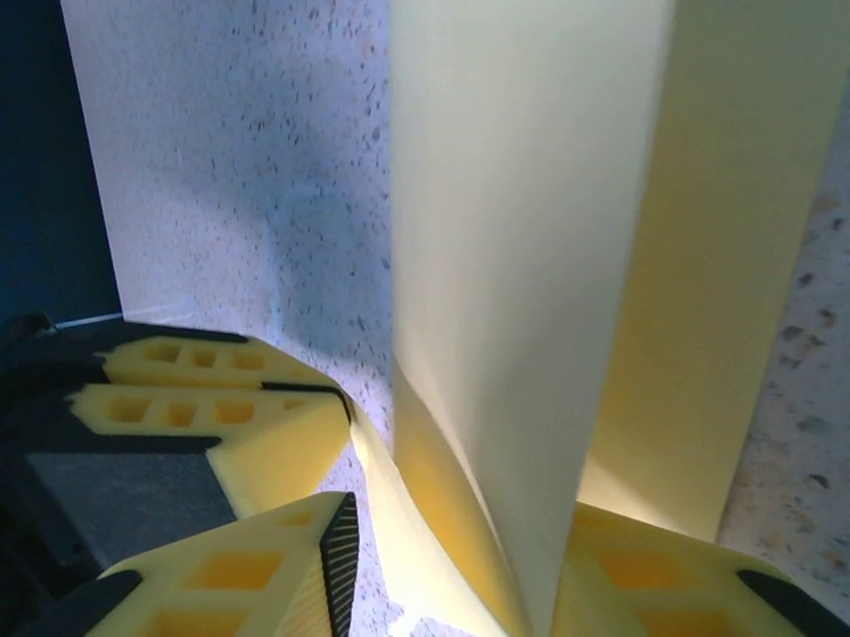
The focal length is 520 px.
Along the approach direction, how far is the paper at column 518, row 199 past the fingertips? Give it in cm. Estimated 3.8 cm.
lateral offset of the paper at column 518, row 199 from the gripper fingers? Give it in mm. Close to 17 mm right.
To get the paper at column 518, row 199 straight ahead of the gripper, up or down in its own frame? Go up.
